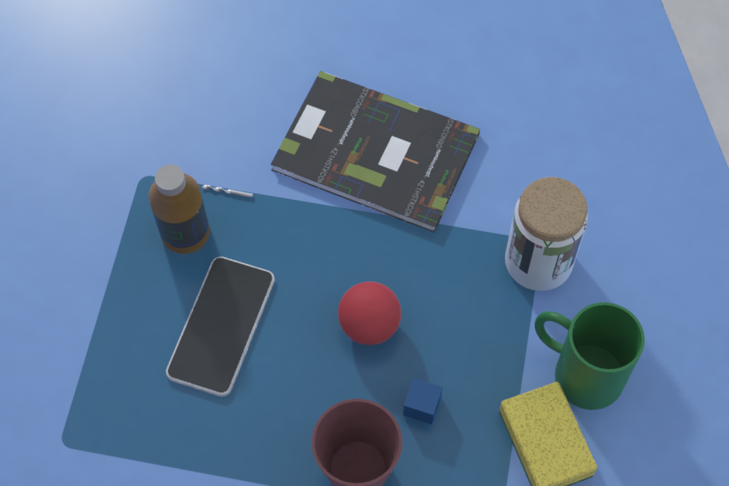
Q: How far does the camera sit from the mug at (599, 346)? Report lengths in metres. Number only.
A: 1.40
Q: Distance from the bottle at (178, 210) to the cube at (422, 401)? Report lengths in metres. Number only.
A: 0.32
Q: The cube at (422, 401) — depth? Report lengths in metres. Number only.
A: 1.35
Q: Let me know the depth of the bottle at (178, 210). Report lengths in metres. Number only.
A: 1.37
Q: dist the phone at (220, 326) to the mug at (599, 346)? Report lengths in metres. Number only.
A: 0.41
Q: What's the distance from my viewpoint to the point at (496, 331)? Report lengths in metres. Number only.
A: 1.41
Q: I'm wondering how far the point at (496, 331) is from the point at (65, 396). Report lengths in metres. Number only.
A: 0.46
